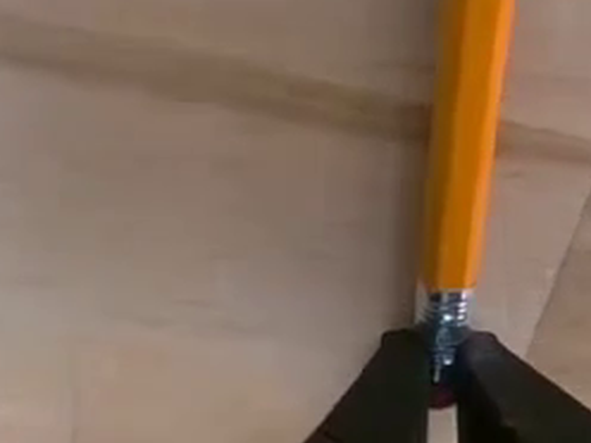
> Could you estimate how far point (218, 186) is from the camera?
10.0 centimetres
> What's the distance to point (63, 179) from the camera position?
10.1 centimetres
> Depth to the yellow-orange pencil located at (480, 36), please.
8.5 centimetres
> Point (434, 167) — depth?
9.4 centimetres
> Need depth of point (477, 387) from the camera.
8.5 centimetres
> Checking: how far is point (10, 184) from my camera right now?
10.1 centimetres
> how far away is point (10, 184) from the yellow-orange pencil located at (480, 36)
6.1 centimetres
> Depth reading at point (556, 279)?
10.2 centimetres
